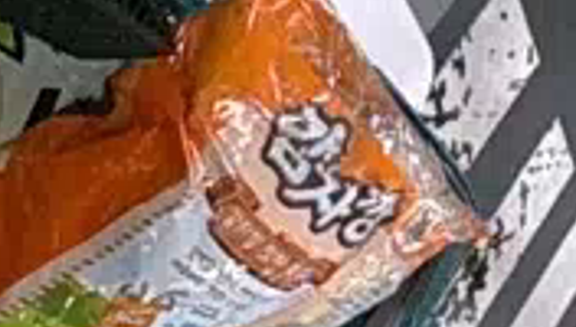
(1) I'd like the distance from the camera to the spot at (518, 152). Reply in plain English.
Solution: 2.34 m, roughly.
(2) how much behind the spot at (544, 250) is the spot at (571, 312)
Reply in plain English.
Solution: The spot at (571, 312) is farther by 0.54 m.
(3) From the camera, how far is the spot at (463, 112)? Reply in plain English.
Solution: Estimated at 2.01 m.
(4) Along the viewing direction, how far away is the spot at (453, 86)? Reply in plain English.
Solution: It's roughly 1.93 m from the lens.
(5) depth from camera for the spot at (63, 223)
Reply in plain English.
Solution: 0.22 m from the camera.
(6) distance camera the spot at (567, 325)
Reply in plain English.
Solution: Its depth is about 3.41 m.
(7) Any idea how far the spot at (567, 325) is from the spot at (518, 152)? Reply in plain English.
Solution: I'd say 1.53 m.
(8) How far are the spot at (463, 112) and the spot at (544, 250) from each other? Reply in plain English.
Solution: Best guess: 1.11 m.
